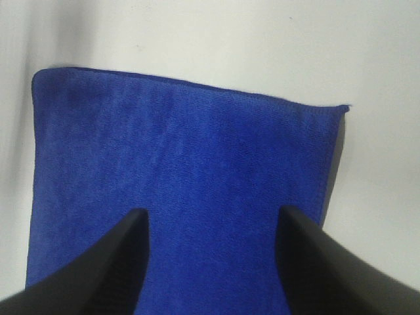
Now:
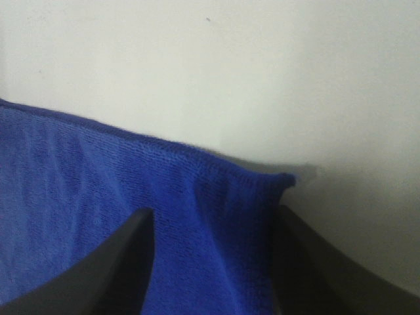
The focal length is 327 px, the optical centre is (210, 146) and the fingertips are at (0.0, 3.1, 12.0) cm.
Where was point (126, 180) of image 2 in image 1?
[216, 117]
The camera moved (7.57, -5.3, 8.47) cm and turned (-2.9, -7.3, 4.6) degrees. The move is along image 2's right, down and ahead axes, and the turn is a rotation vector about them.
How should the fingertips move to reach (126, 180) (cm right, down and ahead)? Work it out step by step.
In image 1: (216, 117)
Lens distortion: small
Corrected for the turn = (216, 117) rotated by (2.9, 7.3, -4.6) degrees = (255, 98)
Shift in x = 255 - 126 = 129 px
Pixels from centre = 255 - 210 = 45 px
Depth = (focal length * move right - pixels from centre * move ahead) / shift = (327 * 7.57 - 45 * 8.47) / 129 = (2475.39 - 381.15) / 129 = 2094.24 / 129 = 16.2 cm
Right of the camera = (x - centre x) * depth / focal length = (126 - 210) * 16.2 / 327 = -4.2 cm
Down from the camera = (y - centre y) * depth / focal length = (180 - 146) * 16.2 / 327 = 1.7 cm
Offset = (right, down, depth) - fingertips = (-4.2, 1.7, 16.2) - (0.0, 3.1, 12.0) = (-4.2, -1.4, 4.2) cm
Is that point where the fingertips would close? no
